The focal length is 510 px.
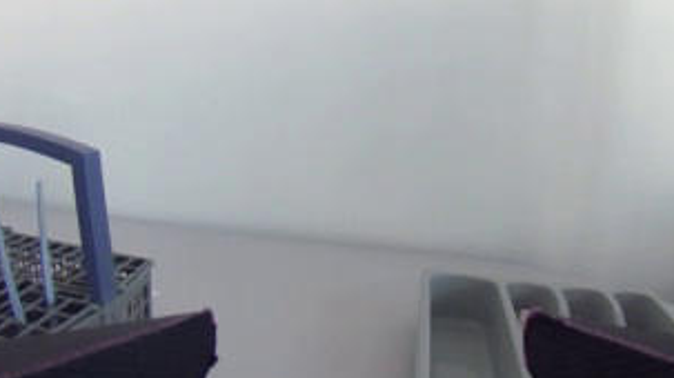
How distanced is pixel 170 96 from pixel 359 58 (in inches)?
12.40

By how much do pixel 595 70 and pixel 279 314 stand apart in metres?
0.625

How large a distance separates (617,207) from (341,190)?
0.481m

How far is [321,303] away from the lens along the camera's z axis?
58.1 cm

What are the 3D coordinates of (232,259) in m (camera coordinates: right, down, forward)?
(-0.148, 0.098, 0.700)

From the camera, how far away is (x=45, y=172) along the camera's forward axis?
83.6cm

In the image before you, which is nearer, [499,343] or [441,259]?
[499,343]

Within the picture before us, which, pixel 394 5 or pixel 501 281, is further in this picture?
pixel 394 5

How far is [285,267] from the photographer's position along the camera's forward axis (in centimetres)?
68.4

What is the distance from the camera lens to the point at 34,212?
0.800 m

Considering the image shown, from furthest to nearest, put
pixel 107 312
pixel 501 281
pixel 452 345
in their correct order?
pixel 501 281, pixel 452 345, pixel 107 312

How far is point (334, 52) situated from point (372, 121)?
0.123m

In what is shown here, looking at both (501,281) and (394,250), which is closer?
(501,281)

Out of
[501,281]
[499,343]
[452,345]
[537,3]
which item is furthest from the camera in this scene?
[537,3]

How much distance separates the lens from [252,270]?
2.168 ft

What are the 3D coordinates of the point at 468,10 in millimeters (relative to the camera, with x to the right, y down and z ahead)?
(202, -282, 740)

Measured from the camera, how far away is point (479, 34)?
746mm

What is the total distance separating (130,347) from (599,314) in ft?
1.777

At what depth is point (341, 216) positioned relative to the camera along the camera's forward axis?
818 millimetres

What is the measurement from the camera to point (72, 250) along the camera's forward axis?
1.146ft

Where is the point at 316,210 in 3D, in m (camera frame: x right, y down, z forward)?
(-0.032, 0.034, 0.818)

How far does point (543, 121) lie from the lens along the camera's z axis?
2.515 ft

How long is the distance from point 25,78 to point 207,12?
38.6cm
